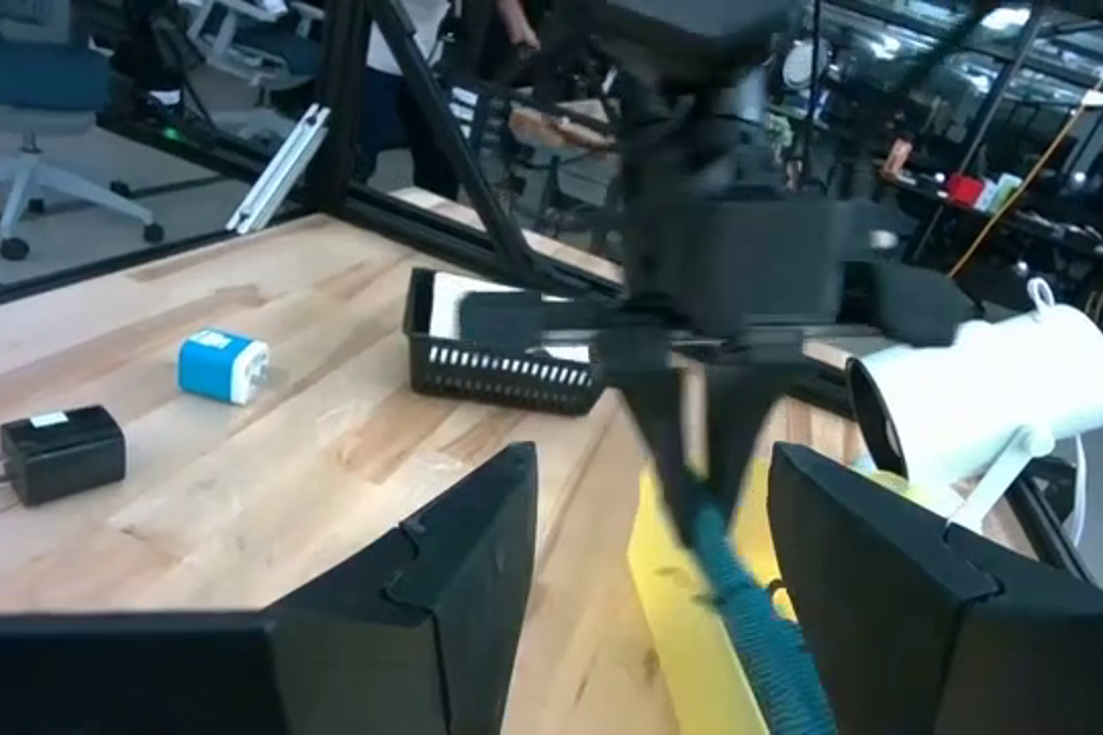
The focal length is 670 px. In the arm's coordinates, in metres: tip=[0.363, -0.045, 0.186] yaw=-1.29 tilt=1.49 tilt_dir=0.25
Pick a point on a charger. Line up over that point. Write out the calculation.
Charger: at (60, 456)
Where the gripper would land: below the image
Offset right in the image ≈ -0.213 m
Offset up in the image ≈ 0.155 m
Image right, in the arm's axes = (cos(yaw), sin(yaw)) = (cos(-1.29), sin(-1.29)) = (0.277, -0.961)
Image up, in the arm's axes = (-sin(yaw), cos(yaw)) = (0.961, 0.277)
Move = offset right × image right + offset up × image up = -0.213 × (0.277, -0.961) + 0.155 × (0.961, 0.277) = (0.090, 0.248) m
Target = tip + move = (0.363, -0.045) + (0.090, 0.248) = (0.453, 0.203) m
Distance to move = √(0.090² + 0.248²) = 0.264 m
Lined up already (within 0.02 m)? 0.264 ≥ 0.02, so no
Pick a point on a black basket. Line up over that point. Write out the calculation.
Black basket: at (468, 370)
Where the gripper would land: below the image
Offset right in the image ≈ -0.059 m
Offset up in the image ≈ 0.315 m
Image right, in the arm's axes = (cos(yaw), sin(yaw)) = (cos(-1.29), sin(-1.29)) = (0.277, -0.961)
Image up, in the arm's axes = (-sin(yaw), cos(yaw)) = (0.961, 0.277)
Move = offset right × image right + offset up × image up = -0.059 × (0.277, -0.961) + 0.315 × (0.961, 0.277) = (0.286, 0.144) m
Target = tip + move = (0.363, -0.045) + (0.286, 0.144) = (0.649, 0.099) m
Distance to move = √(0.286² + 0.144²) = 0.320 m
Lined up already (within 0.02 m)? 0.320 ≥ 0.02, so no
